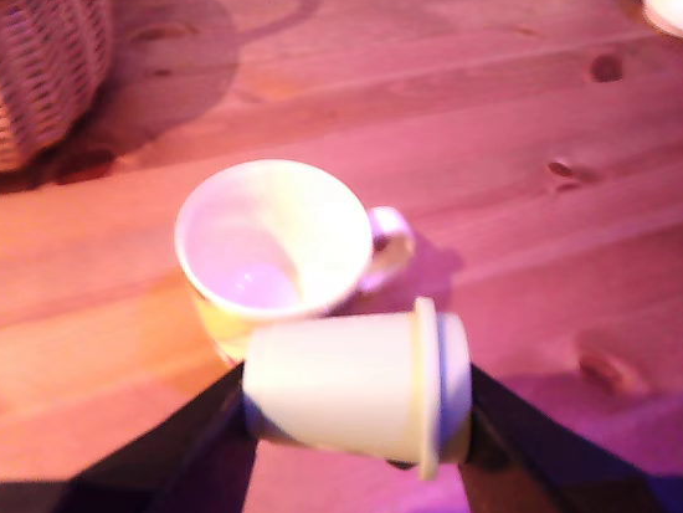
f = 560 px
Depth to the wicker basket at pixel [8, 56], please. Give it in metres. Roughly is fine.
0.28 meters
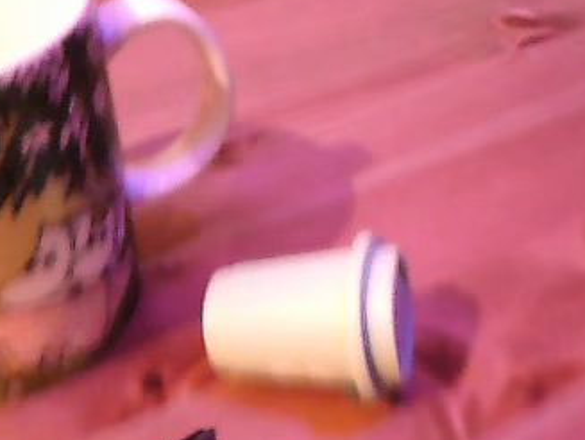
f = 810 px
Depth to the point at [321, 270], please. Give it in metres. Roughly is fine.
0.18 meters
